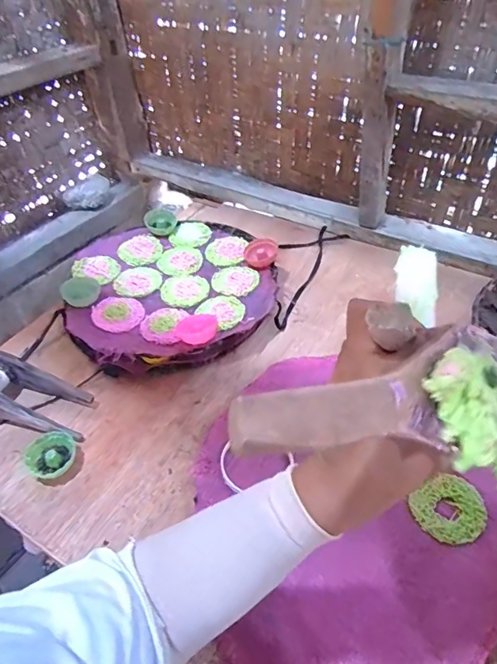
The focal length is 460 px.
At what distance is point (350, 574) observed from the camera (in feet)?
1.59

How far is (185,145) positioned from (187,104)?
0.426ft

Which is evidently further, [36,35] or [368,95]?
[36,35]

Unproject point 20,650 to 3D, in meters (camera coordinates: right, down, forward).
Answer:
(-0.118, 0.165, 0.239)

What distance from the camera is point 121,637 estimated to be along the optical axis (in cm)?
28.9

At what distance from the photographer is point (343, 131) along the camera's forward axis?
3.352ft

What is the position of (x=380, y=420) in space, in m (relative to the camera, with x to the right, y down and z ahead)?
(0.061, 0.041, 0.215)

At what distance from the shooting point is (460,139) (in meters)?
0.92

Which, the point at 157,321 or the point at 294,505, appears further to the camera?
the point at 157,321

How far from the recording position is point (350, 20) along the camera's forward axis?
0.91 meters

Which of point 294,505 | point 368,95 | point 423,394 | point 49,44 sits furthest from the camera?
point 49,44

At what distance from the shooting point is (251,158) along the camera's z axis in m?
1.20

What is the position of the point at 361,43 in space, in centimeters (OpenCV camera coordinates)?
(22.5, -57.4, 92.1)

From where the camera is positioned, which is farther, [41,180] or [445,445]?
[41,180]

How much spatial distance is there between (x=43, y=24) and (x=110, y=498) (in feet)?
3.65

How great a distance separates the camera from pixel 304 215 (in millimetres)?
1086

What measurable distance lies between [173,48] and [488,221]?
2.763 feet

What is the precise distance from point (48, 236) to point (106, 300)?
1.820 feet

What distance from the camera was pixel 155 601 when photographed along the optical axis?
31.8 centimetres

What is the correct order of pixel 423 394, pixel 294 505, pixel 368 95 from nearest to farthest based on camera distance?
pixel 423 394, pixel 294 505, pixel 368 95

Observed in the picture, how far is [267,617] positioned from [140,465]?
237 mm

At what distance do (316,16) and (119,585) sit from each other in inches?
40.89

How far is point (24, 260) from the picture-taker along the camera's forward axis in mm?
1128
